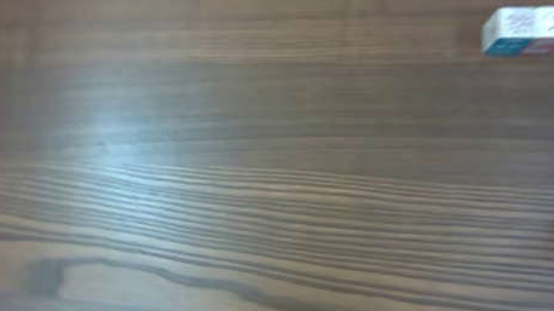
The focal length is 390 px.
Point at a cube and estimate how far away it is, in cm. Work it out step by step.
Position in the image: (507, 29)
Edges: (509, 7), (509, 56)
Apparent size = 56 - 7 = 49 px
Physical size: about 4.5 cm
Distance = focal length * physical size / apparent size = 390 * 4.5 / 49 = 35.8 cm
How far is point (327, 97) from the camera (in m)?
0.41
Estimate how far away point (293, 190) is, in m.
0.40
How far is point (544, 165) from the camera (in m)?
0.36
